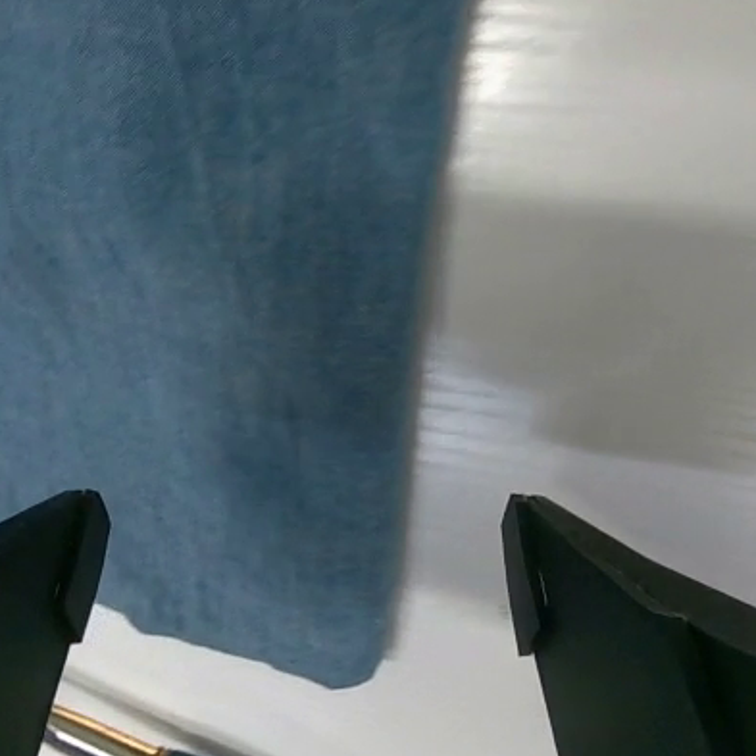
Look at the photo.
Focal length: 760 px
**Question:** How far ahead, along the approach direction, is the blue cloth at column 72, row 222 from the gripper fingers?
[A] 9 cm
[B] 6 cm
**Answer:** B

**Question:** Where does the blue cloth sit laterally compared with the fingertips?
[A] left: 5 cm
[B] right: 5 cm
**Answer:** A

